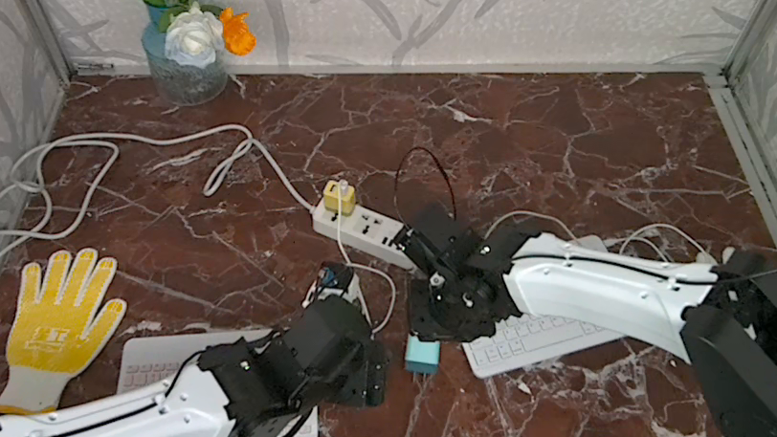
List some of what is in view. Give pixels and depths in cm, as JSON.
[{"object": "glass vase with flowers", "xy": [188, 43], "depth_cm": 90.1}, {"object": "grey power strip cable", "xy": [99, 139], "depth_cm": 113.7}]
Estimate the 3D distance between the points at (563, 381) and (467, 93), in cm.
50.1
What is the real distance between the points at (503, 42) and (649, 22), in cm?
24.8
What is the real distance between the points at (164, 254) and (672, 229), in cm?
73.3
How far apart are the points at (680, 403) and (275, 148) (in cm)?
67.1
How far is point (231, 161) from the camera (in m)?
1.106
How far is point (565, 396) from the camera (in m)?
0.876
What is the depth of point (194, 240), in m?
1.020
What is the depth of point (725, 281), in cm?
51.7
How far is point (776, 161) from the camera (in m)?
1.160
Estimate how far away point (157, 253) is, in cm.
100.9
